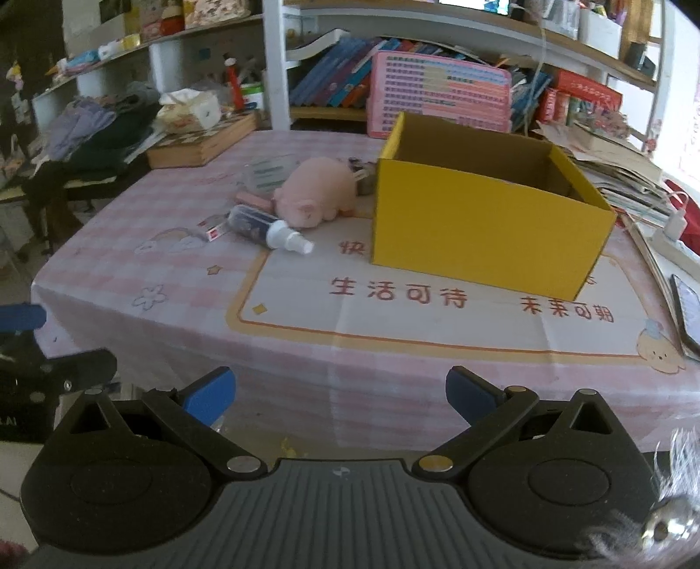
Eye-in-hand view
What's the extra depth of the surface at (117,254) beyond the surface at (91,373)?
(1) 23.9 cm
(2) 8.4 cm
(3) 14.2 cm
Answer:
1
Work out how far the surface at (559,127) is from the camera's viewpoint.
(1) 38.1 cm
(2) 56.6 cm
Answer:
2
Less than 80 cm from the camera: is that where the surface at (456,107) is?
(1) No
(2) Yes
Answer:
2
